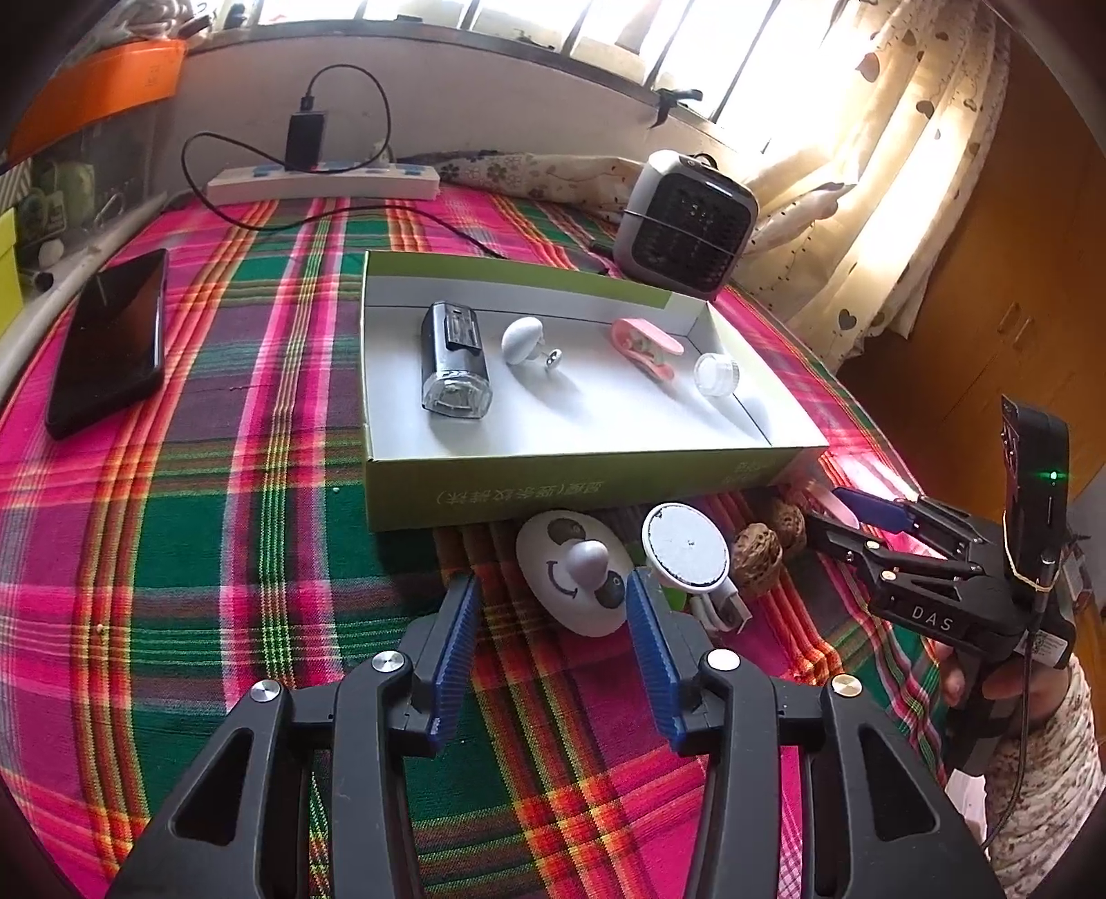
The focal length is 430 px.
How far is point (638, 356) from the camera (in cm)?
25.0
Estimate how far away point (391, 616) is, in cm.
11.8
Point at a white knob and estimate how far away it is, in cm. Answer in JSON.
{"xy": [589, 560], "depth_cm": 12.3}
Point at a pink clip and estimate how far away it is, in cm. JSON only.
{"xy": [635, 338], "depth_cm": 24.7}
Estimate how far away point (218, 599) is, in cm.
9.8
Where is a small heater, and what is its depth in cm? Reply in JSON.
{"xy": [689, 220], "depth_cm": 32.1}
